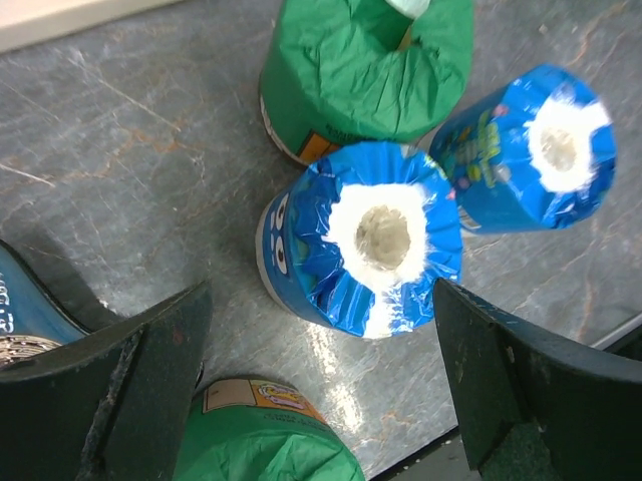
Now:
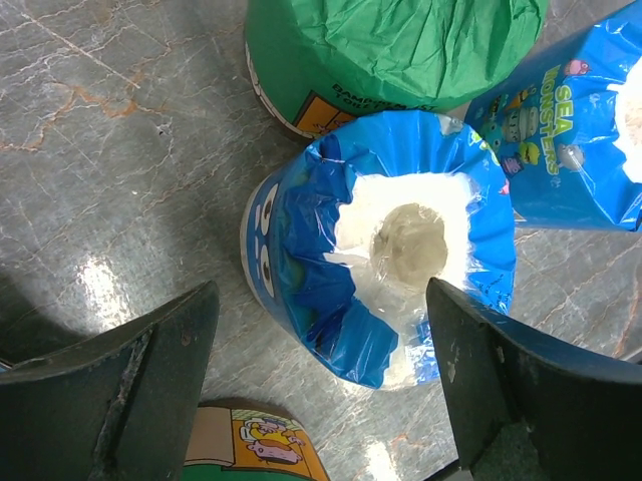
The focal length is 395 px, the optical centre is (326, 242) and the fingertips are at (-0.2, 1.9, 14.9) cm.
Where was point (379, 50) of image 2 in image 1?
[355, 102]
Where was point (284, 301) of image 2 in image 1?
[294, 271]
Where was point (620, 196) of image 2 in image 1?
[540, 202]
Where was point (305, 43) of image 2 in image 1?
[307, 99]
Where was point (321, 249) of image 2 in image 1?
[320, 233]
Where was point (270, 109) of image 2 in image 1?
[278, 145]
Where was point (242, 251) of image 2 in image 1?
[257, 252]
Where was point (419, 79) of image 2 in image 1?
[383, 120]
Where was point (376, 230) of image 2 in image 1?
[358, 223]
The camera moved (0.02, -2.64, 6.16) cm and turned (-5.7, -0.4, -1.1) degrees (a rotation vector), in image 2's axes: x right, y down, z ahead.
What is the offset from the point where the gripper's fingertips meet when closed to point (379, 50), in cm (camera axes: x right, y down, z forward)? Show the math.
Same point in image 1: (355, 102)
Lens distortion: small
With the camera's turn undone = (355, 102) rotated by (5.7, 0.4, 1.1) degrees = (362, 57)
Parallax in x = 362 - 379 = -17 px
Pixels from centre = 362 - 326 = 36 px
Depth = (focal length * move right - pixels from centre * move ahead) / parallax = (395 * 0.02 - 36 * 6.16) / (-17) = (7.9 - 221.76) / (-17) = -213.86 / (-17) = 12.6 cm
Right of the camera = (x - centre x) * depth / focal length = (379 - 326) * 12.6 / 395 = 1.7 cm
Down from the camera = (y - centre y) * depth / focal length = (50 - 242) * 12.6 / 395 = -6.1 cm
Offset = (right, down, depth) - fingertips = (1.7, -6.1, 12.6) - (-0.2, 1.9, 14.9) = (1.9, -8.0, -2.3) cm
Would the fingertips close on that exact spot? no
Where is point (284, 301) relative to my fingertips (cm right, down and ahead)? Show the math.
Same point in image 1: (294, 271)
Lens distortion: small
With the camera's turn undone = (294, 271) rotated by (5.7, 0.4, 1.1) degrees = (297, 231)
Parallax in y = 231 - 301 = -70 px
Pixels from centre = 231 - 242 = -11 px
Depth = (focal length * move down - pixels from centre * move ahead) / parallax = (395 * (-2.64) - (-11) * 6.16) / (-70) = (-1042.8 - (-67.76)) / (-70) = -975.04 / (-70) = 13.9 cm
Right of the camera = (x - centre x) * depth / focal length = (284 - 326) * 13.9 / 395 = -1.5 cm
Down from the camera = (y - centre y) * depth / focal length = (301 - 242) * 13.9 / 395 = 2.1 cm
Offset = (right, down, depth) - fingertips = (-1.5, 2.1, 13.9) - (-0.2, 1.9, 14.9) = (-1.3, 0.2, -1.0) cm
Would the fingertips close on that exact spot? yes
